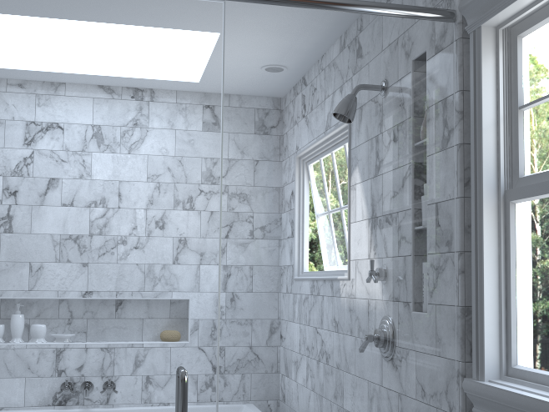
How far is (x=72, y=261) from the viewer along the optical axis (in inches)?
243

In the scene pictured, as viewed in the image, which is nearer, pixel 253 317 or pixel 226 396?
pixel 226 396

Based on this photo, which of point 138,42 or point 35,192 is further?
point 138,42

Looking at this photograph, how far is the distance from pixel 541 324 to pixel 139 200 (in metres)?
8.74

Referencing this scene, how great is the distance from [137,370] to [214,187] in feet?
6.20

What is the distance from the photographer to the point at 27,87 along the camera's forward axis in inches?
272

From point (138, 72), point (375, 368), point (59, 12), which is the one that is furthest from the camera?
point (138, 72)

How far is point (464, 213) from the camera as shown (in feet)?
7.19

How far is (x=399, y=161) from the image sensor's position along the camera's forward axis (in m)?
5.92

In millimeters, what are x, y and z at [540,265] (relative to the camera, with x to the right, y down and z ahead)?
(4719, 1060, 13029)

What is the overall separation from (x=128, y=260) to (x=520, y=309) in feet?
10.7

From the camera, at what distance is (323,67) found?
277 inches

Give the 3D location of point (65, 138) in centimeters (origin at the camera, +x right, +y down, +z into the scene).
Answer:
(-189, -61, 675)

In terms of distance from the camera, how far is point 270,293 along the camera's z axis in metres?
6.56

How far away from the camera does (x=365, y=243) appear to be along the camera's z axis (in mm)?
5742

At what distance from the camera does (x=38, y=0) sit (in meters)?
6.23

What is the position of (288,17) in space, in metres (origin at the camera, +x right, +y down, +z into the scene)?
(0.13, -1.70, 6.75)

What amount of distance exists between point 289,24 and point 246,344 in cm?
290

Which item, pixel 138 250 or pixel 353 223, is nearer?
pixel 353 223

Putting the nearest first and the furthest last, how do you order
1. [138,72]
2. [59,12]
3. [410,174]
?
[410,174]
[59,12]
[138,72]

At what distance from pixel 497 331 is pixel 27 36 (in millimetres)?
6028

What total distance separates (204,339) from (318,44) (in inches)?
116

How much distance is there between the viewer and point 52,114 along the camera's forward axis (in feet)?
22.4
